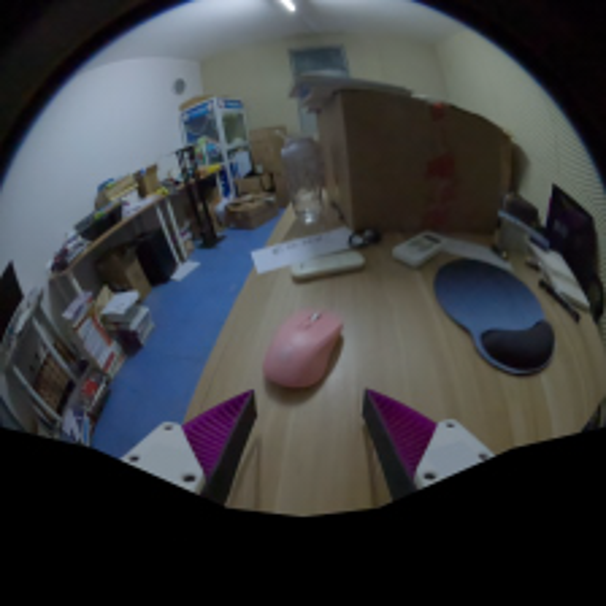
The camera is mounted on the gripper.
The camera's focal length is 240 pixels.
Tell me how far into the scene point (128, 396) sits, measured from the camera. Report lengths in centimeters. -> 100 cm
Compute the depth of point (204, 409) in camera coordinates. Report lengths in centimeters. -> 22 cm
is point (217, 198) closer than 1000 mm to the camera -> no
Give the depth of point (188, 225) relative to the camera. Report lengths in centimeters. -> 247 cm
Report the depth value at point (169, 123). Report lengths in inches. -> 80 in
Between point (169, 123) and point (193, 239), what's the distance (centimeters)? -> 181 cm
